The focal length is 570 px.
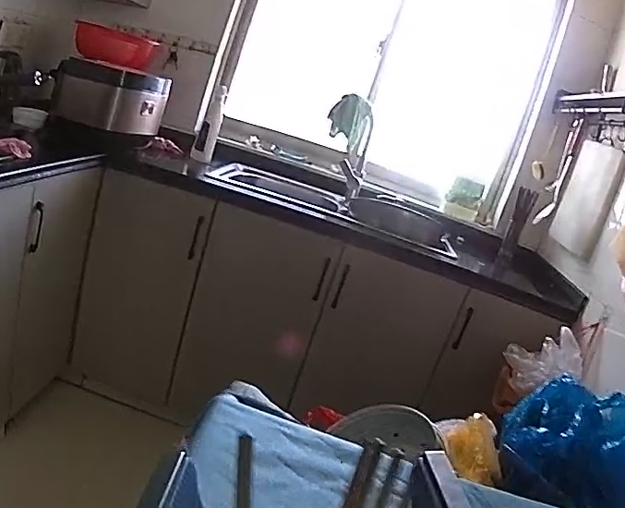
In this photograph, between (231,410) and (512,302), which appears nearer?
(231,410)

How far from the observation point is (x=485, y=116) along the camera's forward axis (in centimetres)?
200.2

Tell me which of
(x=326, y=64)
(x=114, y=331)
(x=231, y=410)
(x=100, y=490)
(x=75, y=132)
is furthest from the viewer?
(x=326, y=64)

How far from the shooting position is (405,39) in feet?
6.496

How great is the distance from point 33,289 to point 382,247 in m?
0.919

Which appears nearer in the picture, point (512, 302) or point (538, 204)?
point (512, 302)

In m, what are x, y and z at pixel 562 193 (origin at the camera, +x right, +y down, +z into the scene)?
(0.848, -0.222, 1.797)

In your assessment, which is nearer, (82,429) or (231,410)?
(231,410)

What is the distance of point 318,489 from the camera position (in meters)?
0.535

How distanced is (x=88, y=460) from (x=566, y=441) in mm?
1204

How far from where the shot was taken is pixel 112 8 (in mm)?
1927

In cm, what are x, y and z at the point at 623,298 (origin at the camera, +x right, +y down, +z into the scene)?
(71.4, 8.6, 116.2)

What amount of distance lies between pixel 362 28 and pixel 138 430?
1.595 m

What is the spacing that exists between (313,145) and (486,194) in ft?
2.199

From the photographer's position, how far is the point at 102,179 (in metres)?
1.528

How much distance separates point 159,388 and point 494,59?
1.644 meters

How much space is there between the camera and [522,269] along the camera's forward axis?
68.31 inches

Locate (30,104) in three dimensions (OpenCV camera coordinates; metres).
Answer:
(-0.873, -0.488, 1.583)

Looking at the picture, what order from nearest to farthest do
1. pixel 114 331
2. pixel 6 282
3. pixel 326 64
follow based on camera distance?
pixel 6 282 → pixel 114 331 → pixel 326 64

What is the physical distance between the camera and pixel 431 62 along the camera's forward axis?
1.986 m

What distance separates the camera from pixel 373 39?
2000 mm

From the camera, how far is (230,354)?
5.333ft

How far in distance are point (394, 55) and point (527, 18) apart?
0.538 m
